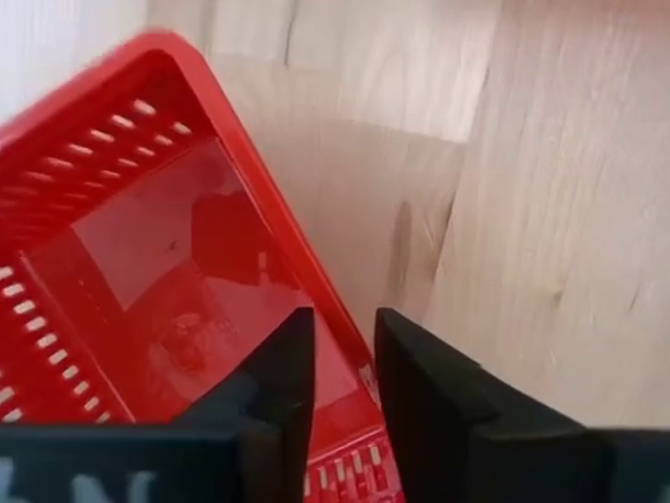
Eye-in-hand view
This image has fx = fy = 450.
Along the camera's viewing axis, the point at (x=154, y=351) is 16.5cm out.
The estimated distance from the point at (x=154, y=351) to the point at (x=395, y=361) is 11.2cm.
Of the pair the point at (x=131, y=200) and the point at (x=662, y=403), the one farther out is the point at (x=662, y=403).
